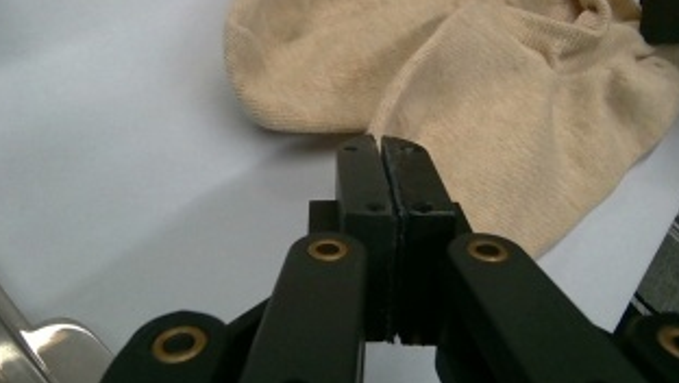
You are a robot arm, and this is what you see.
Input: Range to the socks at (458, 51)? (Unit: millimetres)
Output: 149 mm
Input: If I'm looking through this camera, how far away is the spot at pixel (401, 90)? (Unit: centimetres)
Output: 13.3 cm
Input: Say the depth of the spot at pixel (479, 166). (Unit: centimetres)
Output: 14.0 cm
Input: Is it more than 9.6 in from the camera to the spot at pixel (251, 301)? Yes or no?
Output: no
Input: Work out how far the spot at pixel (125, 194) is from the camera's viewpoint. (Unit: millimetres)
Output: 117 mm
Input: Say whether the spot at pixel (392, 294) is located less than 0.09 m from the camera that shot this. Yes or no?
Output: yes
